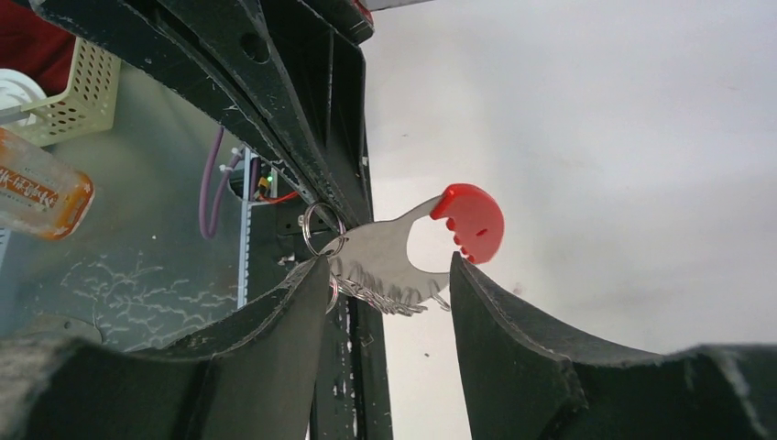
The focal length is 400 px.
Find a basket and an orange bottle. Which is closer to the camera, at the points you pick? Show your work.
Basket: pixel (73, 114), depth: about 53.4 cm
Orange bottle: pixel (47, 192), depth: about 46.7 cm
Compare the depths: 46.7 < 53.4
Closer to the camera: orange bottle
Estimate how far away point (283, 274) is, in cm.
45.4
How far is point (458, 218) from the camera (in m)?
0.183
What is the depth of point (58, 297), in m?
0.484
